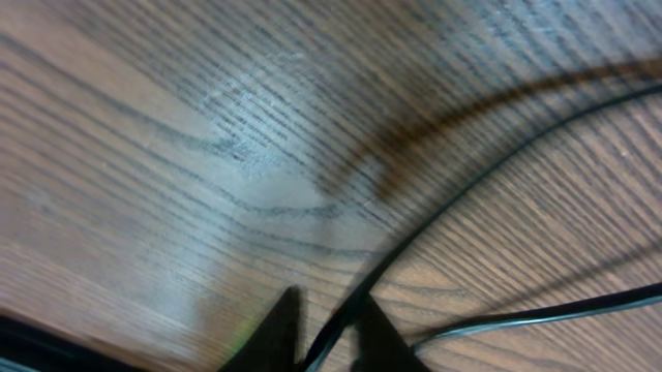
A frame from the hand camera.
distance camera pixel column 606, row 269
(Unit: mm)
~111 mm

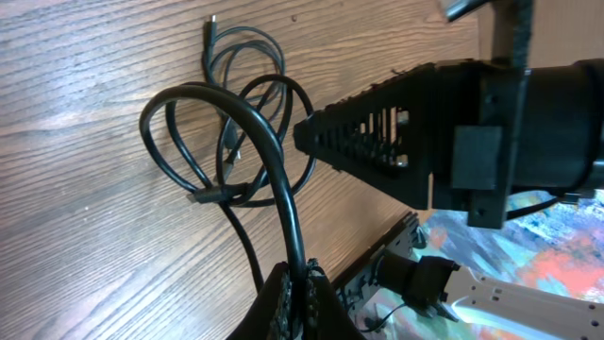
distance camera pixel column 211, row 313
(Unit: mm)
~376 mm

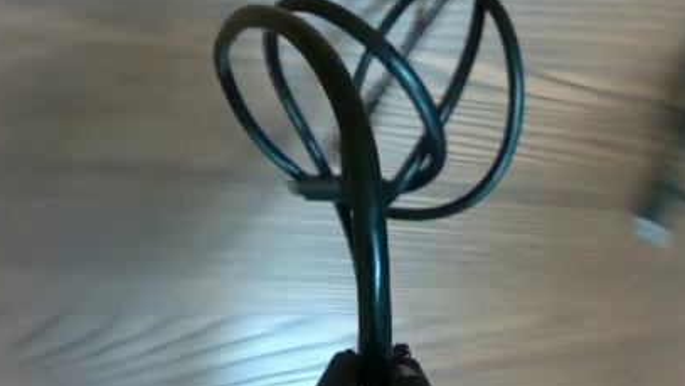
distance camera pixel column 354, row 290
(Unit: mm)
~338 mm

